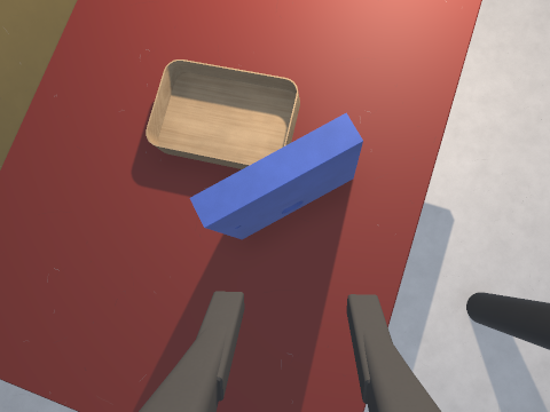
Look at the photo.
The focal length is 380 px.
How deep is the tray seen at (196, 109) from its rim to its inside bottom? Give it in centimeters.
About 3.3 cm
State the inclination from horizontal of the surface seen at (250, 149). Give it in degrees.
About 0°
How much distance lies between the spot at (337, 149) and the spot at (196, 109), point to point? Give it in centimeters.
About 27.1 cm
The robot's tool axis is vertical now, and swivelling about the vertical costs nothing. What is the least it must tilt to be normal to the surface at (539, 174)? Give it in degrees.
About 0°
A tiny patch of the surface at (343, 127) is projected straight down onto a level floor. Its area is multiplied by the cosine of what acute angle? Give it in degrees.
About 0°
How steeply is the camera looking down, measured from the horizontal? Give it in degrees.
About 77°
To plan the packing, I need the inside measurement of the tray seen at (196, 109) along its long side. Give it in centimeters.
About 18.5 cm
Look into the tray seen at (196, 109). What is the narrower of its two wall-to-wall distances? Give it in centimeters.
About 12.3 cm
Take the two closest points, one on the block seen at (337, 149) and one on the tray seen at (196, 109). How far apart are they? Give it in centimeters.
About 2.4 cm
